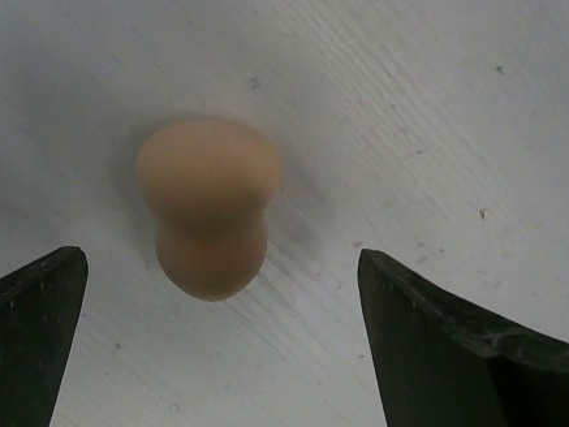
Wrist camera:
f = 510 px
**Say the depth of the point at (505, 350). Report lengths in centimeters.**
roughly 7.9 cm

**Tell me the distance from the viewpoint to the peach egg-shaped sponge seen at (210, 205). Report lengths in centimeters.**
roughly 14.7 cm

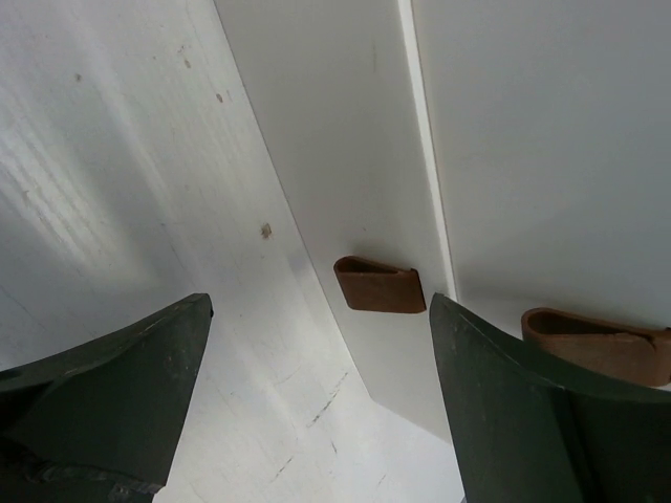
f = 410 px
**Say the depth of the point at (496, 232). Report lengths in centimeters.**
roughly 11.8 cm

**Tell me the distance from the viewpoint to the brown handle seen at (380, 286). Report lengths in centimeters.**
roughly 15.4 cm

